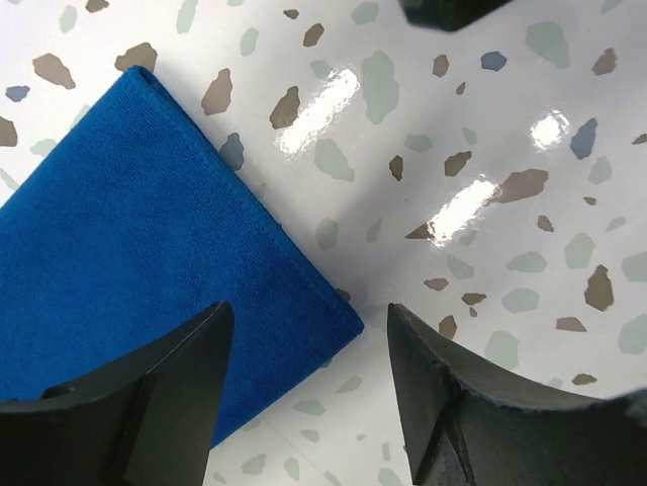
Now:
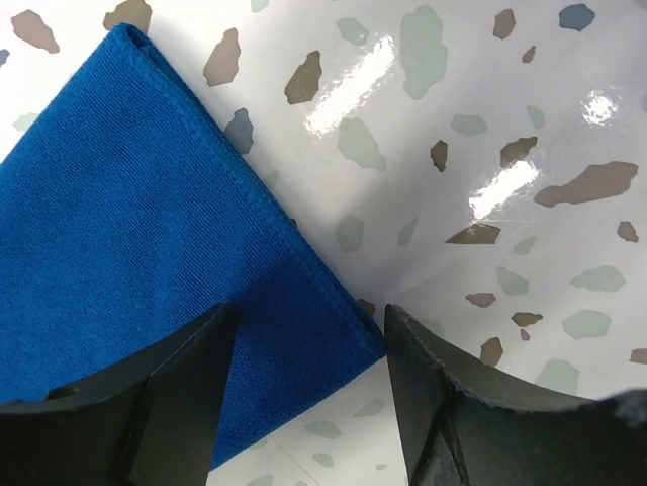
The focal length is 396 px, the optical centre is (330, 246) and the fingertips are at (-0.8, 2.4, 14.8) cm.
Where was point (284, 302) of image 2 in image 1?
[274, 292]
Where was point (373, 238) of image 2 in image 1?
[346, 236]
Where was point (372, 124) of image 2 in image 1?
[342, 143]
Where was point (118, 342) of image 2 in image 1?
[127, 337]
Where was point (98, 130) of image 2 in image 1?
[114, 152]
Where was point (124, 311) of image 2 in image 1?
[133, 308]
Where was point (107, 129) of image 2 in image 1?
[122, 151]
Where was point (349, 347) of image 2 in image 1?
[331, 326]
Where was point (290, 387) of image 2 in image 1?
[281, 365]
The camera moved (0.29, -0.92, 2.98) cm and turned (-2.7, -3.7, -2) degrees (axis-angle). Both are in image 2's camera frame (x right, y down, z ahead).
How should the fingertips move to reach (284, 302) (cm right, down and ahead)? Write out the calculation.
In image 1: (274, 292)
Lens distortion: small
Without the rotation = (274, 292) rotated by (2.7, 3.7, 2) degrees = (299, 271)
Disparity in y = 271 - 302 = -31 px
Pixels from centre = 271 - 246 = 25 px
Depth = (focal length * move down - pixels from centre * move ahead) / disparity = (396 * (-0.92) - 25 * 2.98) / (-31) = (-364.32 - 74.5) / (-31) = -438.82 / (-31) = 14.2 cm
Right of the camera = (x - centre x) * depth / focal length = (284 - 330) * 14.2 / 396 = -1.6 cm
Down from the camera = (y - centre y) * depth / focal length = (302 - 246) * 14.2 / 396 = 2.0 cm
Offset = (right, down, depth) - fingertips = (-1.6, 2.0, 14.2) - (-0.8, 2.4, 14.8) = (-0.8, -0.4, -0.6) cm
If I closed now, would that point be between the fingertips? yes
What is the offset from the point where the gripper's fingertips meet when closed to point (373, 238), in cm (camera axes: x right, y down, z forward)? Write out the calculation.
In image 1: (346, 236)
Lens distortion: small
Without the rotation = (346, 236) rotated by (2.7, 3.7, 2) degrees = (372, 218)
Disparity in y = 218 - 238 = -20 px
Pixels from centre = 218 - 246 = -28 px
Depth = (focal length * move down - pixels from centre * move ahead) / disparity = (396 * (-0.92) - (-28) * 2.98) / (-20) = (-364.32 - (-83.44)) / (-20) = -280.88 / (-20) = 14.0 cm
Right of the camera = (x - centre x) * depth / focal length = (373 - 330) * 14.0 / 396 = 1.5 cm
Down from the camera = (y - centre y) * depth / focal length = (238 - 246) * 14.0 / 396 = -0.3 cm
Offset = (right, down, depth) - fingertips = (1.5, -0.3, 14.0) - (-0.8, 2.4, 14.8) = (2.3, -2.7, -0.8) cm
If I closed now, would that point be between the fingertips? no
